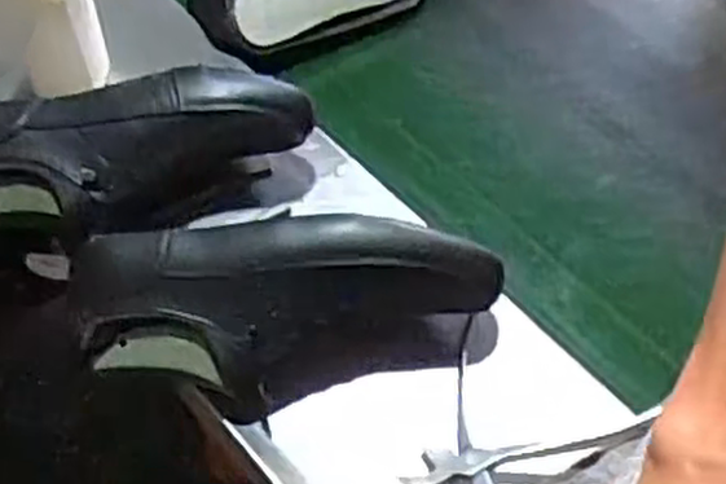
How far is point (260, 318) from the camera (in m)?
0.607
